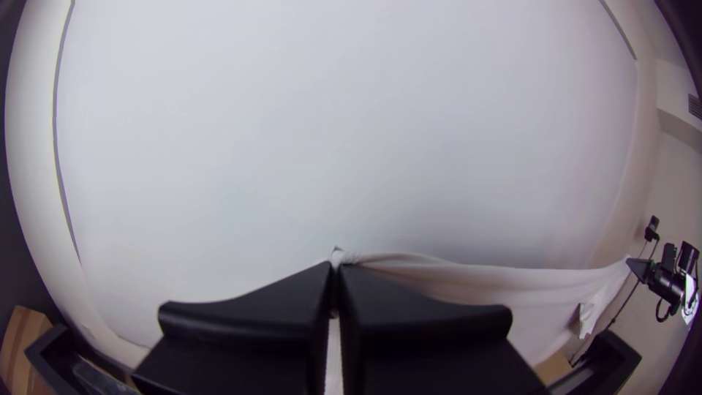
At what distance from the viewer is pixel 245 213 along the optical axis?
0.428m

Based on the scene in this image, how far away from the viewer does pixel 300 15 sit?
30.4 cm

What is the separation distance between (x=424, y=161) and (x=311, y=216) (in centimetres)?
21.4

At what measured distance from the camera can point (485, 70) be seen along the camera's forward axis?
13.17 inches

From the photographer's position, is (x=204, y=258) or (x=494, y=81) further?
(x=204, y=258)

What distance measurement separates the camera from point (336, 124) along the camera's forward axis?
380 mm

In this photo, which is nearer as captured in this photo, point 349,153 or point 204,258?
point 349,153

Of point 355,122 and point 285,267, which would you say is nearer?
point 355,122

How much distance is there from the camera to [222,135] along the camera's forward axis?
371 millimetres

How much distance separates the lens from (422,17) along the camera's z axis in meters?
0.310

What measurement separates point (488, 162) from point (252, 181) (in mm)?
413

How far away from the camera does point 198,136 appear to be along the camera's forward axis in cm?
36.7

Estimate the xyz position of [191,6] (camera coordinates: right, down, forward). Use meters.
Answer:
(-0.237, -0.323, 0.272)

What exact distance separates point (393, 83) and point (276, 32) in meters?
0.198

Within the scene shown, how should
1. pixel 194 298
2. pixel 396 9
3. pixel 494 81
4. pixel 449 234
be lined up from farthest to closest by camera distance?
pixel 194 298 → pixel 449 234 → pixel 494 81 → pixel 396 9

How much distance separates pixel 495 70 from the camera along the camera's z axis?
33.1 cm

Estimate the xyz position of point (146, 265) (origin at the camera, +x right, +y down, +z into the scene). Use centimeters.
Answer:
(-44.7, 15.3, 46.4)

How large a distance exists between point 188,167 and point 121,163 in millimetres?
171

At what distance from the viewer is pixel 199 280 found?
485mm

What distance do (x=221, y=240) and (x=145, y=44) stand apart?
40.6 centimetres

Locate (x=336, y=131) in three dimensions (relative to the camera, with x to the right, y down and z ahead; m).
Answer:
(0.003, -0.108, 0.384)

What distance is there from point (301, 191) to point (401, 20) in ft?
1.087

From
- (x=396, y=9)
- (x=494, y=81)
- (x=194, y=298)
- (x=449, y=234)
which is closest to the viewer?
(x=396, y=9)
